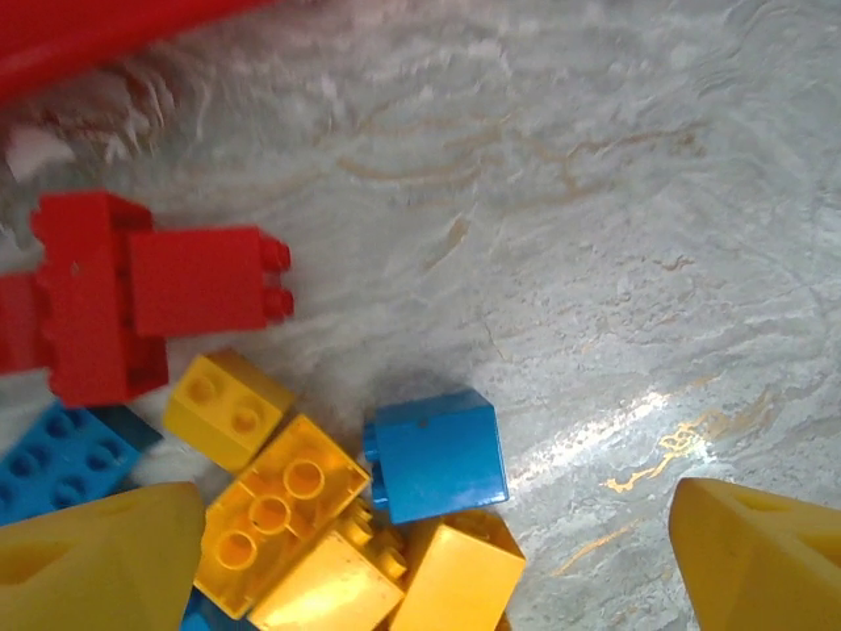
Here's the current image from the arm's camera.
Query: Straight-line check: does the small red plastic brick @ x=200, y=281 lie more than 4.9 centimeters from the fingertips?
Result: yes
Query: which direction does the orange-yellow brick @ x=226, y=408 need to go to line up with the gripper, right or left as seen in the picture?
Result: right
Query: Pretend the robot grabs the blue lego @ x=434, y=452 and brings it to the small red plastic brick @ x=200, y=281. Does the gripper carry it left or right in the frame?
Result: left
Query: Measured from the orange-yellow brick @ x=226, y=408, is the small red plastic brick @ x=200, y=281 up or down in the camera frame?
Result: up
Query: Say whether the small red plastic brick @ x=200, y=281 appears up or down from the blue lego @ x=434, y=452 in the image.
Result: up
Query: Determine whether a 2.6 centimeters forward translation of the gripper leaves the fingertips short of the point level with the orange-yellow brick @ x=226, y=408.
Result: yes
